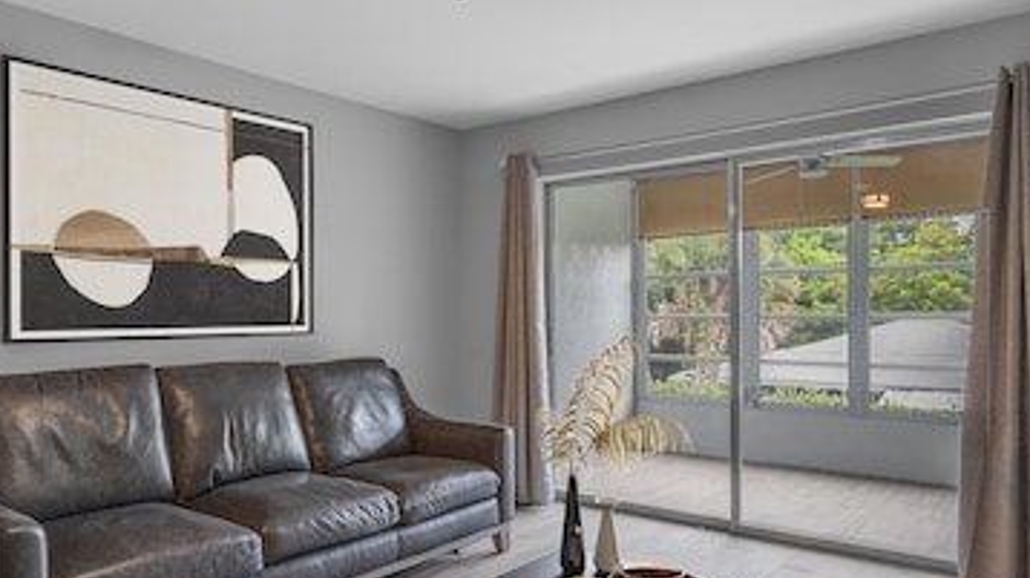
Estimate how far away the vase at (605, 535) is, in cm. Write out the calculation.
Endpoints: (605, 500), (605, 577)
Real span: about 24.5 cm
Apparent span = 577 - 500 = 77 px
Focal length: about 770 px
Depth = focal length * real span / apparent span = 770 * 24.5 / 77 = 245.0 cm
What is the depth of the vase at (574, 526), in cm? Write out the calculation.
Endpoints: (573, 473), (572, 577)
Real span: about 33.0 cm
Apparent span = sqrt((573 - 572)^2 + (577 - 473)^2) = 104 px
Depth = focal length * real span / apparent span = 770 * 33.0 / 104 = 244.3 cm
